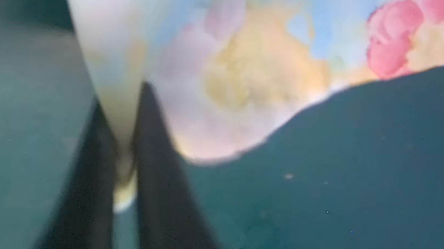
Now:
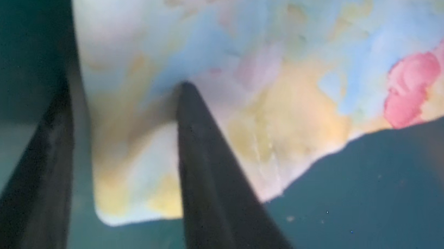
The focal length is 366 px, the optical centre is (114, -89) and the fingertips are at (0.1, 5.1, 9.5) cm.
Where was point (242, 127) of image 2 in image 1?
[216, 76]
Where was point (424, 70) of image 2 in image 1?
[406, 17]
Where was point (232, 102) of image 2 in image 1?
[204, 52]
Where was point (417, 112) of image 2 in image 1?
[403, 62]
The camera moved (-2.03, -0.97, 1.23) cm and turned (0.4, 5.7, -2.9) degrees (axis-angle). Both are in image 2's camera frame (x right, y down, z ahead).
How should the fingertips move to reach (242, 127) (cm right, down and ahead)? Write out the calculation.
Match in image 1: (216, 76)
Lens distortion: small
With the camera's turn undone = (216, 76) rotated by (-0.4, -5.7, 2.9) degrees = (170, 80)
Disparity in x = 170 - 242 = -72 px
Pixels from centre = 170 - 114 = 56 px
Depth = (focal length * move right - pixels from centre * move ahead) / disparity = (366 * (-2.03) - 56 * 1.23) / (-72) = (-742.98 - 68.88) / (-72) = -811.86 / (-72) = 11.3 cm
Right of the camera ~ 4.0 cm
Down from the camera ~ 6.2 cm
Offset = (right, down, depth) - fingertips = (4.0, 6.2, 11.3) - (0.1, 5.1, 9.5) = (3.9, 1.1, 1.8) cm
Between the fingers? no
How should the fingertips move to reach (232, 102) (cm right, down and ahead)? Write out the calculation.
Match in image 1: (204, 52)
Lens distortion: small
With the camera's turn undone = (204, 52) rotated by (-0.4, -5.7, 2.9) degrees = (159, 56)
Disparity in x = 159 - 232 = -73 px
Pixels from centre = 159 - 114 = 45 px
Depth = (focal length * move right - pixels from centre * move ahead) / disparity = (366 * (-2.03) - 45 * 1.23) / (-73) = (-742.98 - 55.35) / (-73) = -798.33 / (-73) = 10.9 cm
Right of the camera ~ 3.5 cm
Down from the camera ~ 5.3 cm
Offset = (right, down, depth) - fingertips = (3.5, 5.3, 10.9) - (0.1, 5.1, 9.5) = (3.4, 0.2, 1.4) cm
Between the fingers? maybe
